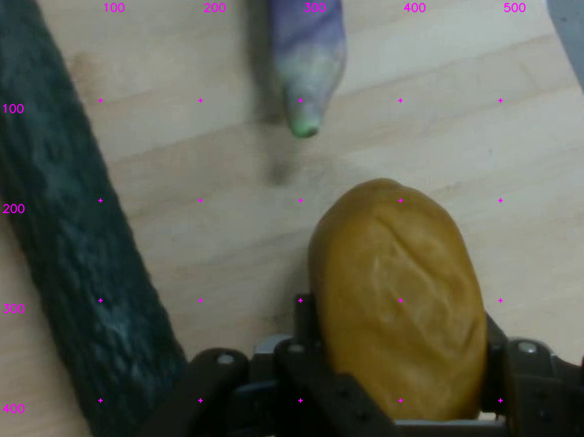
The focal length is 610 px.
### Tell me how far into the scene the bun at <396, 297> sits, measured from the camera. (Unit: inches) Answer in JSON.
{"value_in": 5.4}

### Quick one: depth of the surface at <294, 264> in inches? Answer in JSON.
{"value_in": 8.3}

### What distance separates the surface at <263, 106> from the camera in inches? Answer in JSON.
{"value_in": 8.6}

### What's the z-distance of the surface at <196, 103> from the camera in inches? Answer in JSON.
{"value_in": 8.6}

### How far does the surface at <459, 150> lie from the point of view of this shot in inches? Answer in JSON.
{"value_in": 8.5}

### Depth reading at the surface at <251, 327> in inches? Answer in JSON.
{"value_in": 8.1}

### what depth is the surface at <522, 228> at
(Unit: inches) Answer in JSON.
{"value_in": 8.4}

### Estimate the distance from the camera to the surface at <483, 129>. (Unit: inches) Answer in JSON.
{"value_in": 8.6}

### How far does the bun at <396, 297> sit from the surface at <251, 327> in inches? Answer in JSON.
{"value_in": 3.2}

